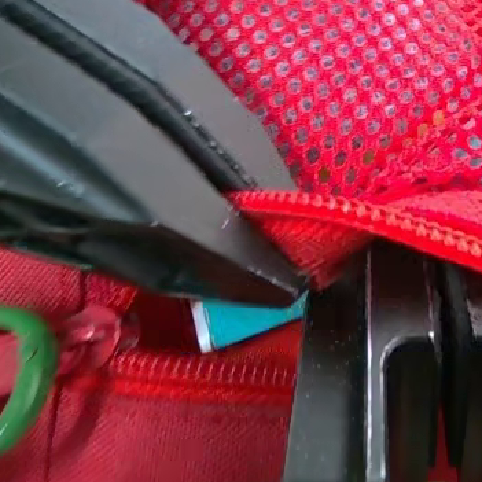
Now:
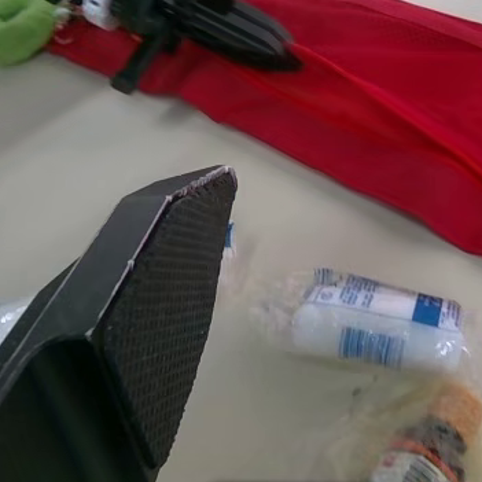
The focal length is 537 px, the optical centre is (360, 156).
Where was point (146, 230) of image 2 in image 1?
on the gripper
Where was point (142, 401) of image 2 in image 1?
on the gripper
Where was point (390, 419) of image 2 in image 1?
out of view
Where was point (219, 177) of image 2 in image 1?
on the gripper
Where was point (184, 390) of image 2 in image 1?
on the gripper
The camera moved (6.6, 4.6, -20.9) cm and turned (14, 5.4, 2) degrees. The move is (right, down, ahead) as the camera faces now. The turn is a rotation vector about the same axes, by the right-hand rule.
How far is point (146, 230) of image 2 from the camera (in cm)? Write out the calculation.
Match in image 1: it moves with the camera, so can't triangulate
Estimated depth ≈ 6.9 cm
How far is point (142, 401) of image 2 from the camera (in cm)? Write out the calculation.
Match in image 1: it moves with the camera, so can't triangulate
Estimated depth ≈ 6.3 cm
